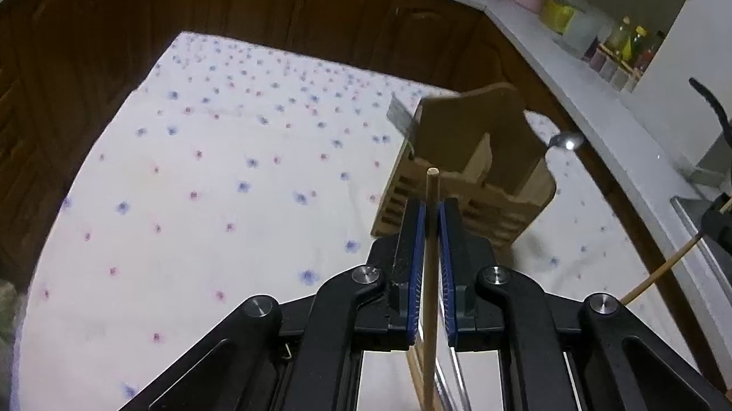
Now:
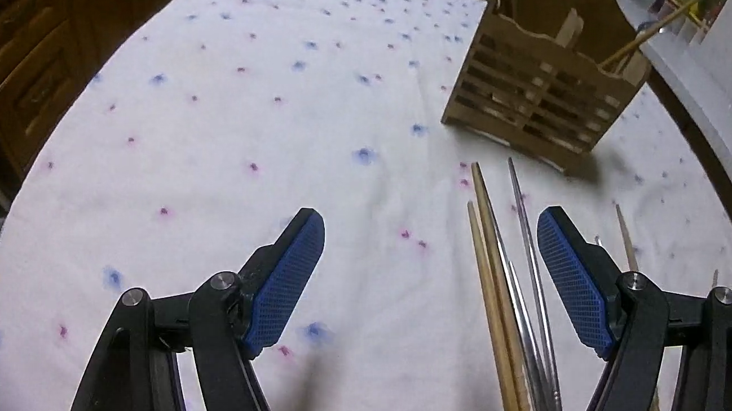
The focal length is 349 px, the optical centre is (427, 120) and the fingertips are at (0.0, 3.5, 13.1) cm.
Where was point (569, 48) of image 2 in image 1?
[479, 183]
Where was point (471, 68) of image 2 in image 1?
[393, 199]
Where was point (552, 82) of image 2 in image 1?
[465, 208]
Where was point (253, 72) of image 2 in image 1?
[204, 197]
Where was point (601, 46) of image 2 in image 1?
[512, 169]
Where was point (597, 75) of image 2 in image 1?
[504, 201]
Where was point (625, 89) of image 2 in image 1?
[531, 208]
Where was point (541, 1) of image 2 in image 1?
[453, 127]
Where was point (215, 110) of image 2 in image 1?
[177, 239]
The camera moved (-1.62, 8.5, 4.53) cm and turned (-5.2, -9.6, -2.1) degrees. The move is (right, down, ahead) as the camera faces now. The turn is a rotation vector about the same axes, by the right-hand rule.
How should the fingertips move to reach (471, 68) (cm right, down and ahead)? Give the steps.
Match in image 1: (393, 199)
Lens distortion: small
Without the rotation = (393, 199) rotated by (5.2, 9.6, 2.1) degrees = (449, 166)
Shift in y = 166 - 68 = 98 px
Pixels from centre = 166 - 120 = 46 px
Depth = (focal length * move down - pixels from centre * move ahead) / shift = (349 * 8.5 - 46 * 4.53) / 98 = (2966.5 - 208.38) / 98 = 2758.12 / 98 = 28.1 cm
Right of the camera = (x - centre x) * depth / focal length = (471 - 427) * 28.1 / 349 = 3.5 cm
Down from the camera = (y - centre y) * depth / focal length = (68 - 120) * 28.1 / 349 = -4.2 cm
From the fingertips = (right, down, depth) - fingertips = (3.5, -4.2, 28.1) - (0.0, 3.5, 13.1) = (3.5, -7.7, 15.0) cm
Between the fingers? no
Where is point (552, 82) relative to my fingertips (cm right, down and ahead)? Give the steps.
Match in image 1: (465, 208)
Lens distortion: small
Without the rotation = (465, 208) rotated by (5.2, 9.6, 2.1) degrees = (522, 180)
Shift in y = 180 - 82 = 98 px
Pixels from centre = 180 - 120 = 60 px
Depth = (focal length * move down - pixels from centre * move ahead) / shift = (349 * 8.5 - 60 * 4.53) / 98 = (2966.5 - 271.8) / 98 = 2694.7 / 98 = 27.5 cm
Right of the camera ≈ 10.4 cm
Down from the camera ≈ -3.2 cm
From the fingertips = (right, down, depth) - fingertips = (10.4, -3.2, 27.5) - (0.0, 3.5, 13.1) = (10.4, -6.7, 14.4) cm
Between the fingers? no
